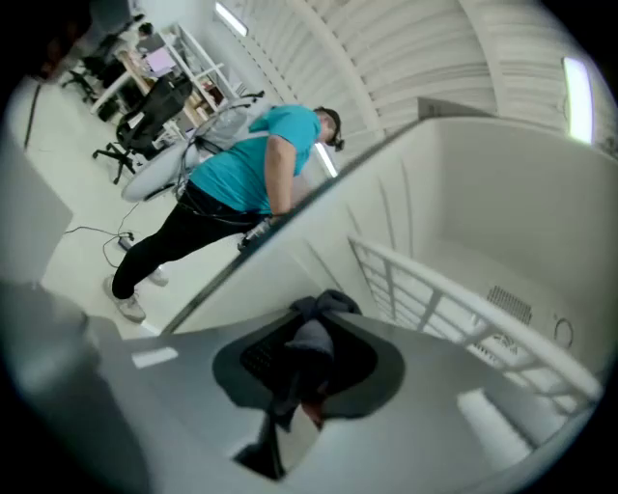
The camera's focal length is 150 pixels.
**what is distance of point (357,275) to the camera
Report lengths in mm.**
139 millimeters.

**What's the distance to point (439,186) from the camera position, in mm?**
168 millimeters.

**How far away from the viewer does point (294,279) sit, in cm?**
10.7 centimeters.

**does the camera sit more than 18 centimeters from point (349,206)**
No.

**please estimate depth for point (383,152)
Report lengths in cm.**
10.8 centimeters.

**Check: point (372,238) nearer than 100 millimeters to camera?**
No.

